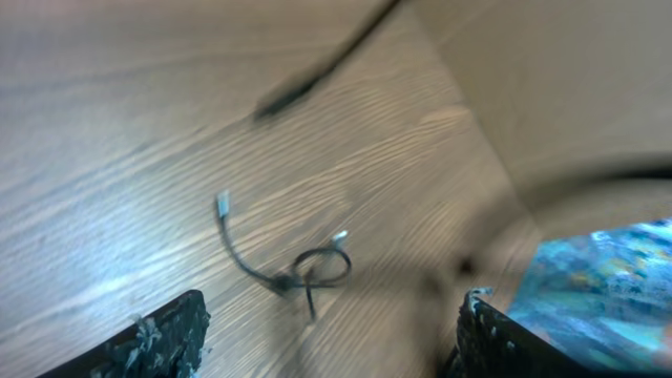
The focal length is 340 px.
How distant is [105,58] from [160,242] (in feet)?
0.746

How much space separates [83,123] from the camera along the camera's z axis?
36.0 cm

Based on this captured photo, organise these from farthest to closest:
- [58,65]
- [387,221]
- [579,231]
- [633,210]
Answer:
1. [579,231]
2. [633,210]
3. [387,221]
4. [58,65]

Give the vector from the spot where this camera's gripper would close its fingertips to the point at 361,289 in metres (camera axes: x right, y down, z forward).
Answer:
(0.037, 0.113, 0.407)

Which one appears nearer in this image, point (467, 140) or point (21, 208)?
point (21, 208)

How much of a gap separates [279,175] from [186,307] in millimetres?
407

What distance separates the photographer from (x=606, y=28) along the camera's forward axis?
26.34 inches

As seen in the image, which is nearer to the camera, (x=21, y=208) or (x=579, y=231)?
(x=21, y=208)

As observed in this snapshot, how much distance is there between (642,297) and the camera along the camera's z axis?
81.8 centimetres

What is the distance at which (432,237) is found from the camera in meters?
0.633

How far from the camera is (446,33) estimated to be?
87.1cm

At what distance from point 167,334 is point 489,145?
94.4 centimetres

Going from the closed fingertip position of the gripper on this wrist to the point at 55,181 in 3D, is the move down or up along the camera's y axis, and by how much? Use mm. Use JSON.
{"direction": "up", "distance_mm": 42}

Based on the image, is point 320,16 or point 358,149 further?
point 320,16

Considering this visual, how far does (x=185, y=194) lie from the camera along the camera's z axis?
39.9 centimetres

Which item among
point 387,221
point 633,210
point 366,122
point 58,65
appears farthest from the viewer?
point 633,210

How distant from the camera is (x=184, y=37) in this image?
0.467 m

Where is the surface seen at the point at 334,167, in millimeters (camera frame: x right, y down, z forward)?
(-4, -35, 550)

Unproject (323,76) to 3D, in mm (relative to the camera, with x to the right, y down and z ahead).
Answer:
(-24, -202, 609)

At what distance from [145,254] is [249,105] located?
246 millimetres

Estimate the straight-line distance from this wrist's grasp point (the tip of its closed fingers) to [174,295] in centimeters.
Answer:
32.2

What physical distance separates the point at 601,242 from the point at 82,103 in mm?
1055

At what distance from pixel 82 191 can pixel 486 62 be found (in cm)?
85.7

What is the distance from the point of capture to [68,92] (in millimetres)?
362

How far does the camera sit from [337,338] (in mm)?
452

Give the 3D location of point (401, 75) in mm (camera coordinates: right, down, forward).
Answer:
(144, -256, 762)

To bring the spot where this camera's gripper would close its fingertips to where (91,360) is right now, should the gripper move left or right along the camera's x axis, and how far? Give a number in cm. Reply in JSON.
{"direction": "left", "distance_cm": 4.1}
